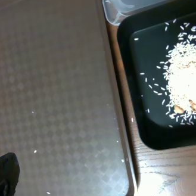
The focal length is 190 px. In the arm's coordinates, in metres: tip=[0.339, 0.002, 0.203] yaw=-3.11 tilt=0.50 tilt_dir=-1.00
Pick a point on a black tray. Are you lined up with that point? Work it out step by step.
Black tray: at (130, 83)
Where the gripper would land: (149, 122)
Error right in the image ≈ -0.027 m
Error up in the image ≈ 0.060 m
Image right, in the arm's axes = (cos(yaw), sin(yaw)) = (cos(-3.11), sin(-3.11)) = (-1.000, -0.032)
Image up, in the arm's axes = (-sin(yaw), cos(yaw)) = (0.032, -1.000)
Move = error right × image right + error up × image up = -0.027 × (-1.000, -0.032) + 0.060 × (0.032, -1.000) = (0.029, -0.059) m
Goal = tip + move = (0.339, 0.002) + (0.029, -0.059) = (0.368, -0.057) m
Distance to move = √(0.029² + (-0.059)²) = 0.066 m
Lined up (within 0.02 m)? 0.066 ≥ 0.02, so no
